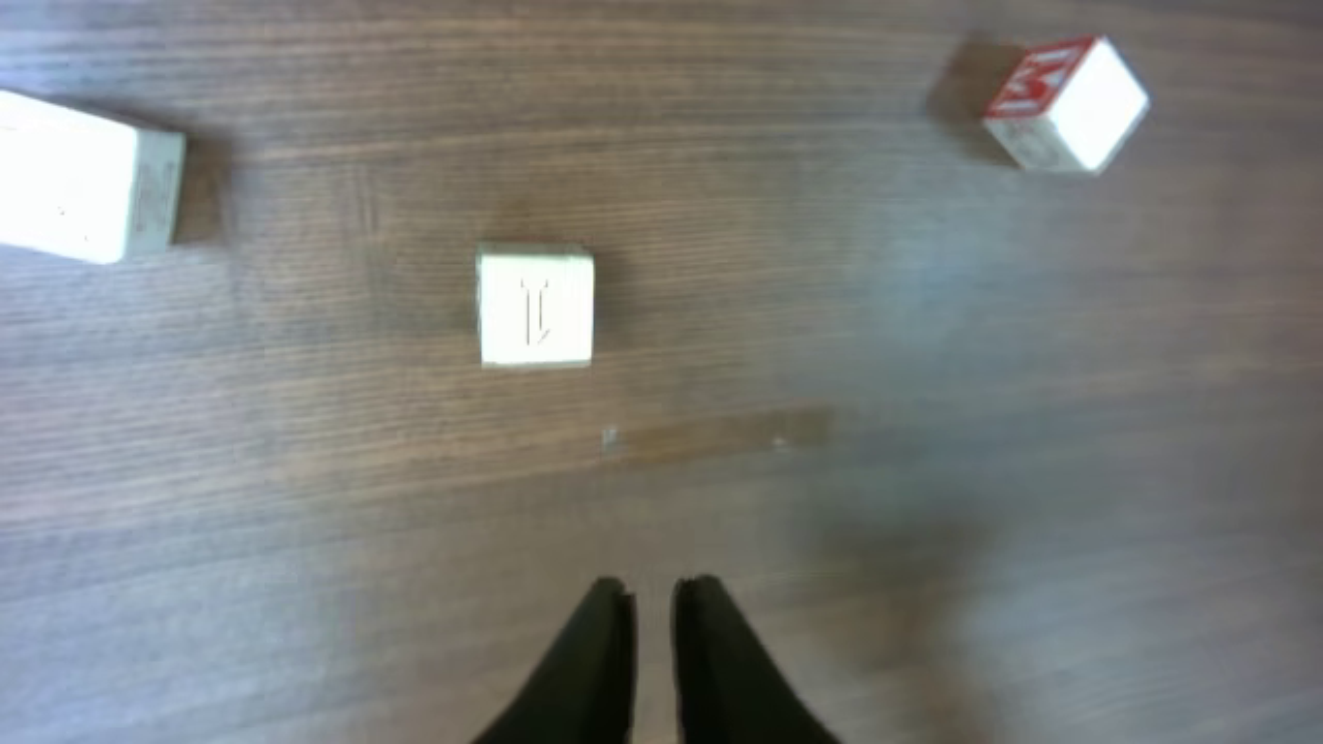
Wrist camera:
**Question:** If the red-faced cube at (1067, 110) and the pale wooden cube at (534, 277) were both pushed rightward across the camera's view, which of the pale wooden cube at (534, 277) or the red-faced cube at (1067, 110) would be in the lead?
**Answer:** the red-faced cube

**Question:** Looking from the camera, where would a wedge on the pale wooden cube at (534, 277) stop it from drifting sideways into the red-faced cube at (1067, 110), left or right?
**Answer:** right

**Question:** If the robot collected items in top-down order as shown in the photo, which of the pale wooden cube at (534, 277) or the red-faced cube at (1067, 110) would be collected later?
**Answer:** the pale wooden cube

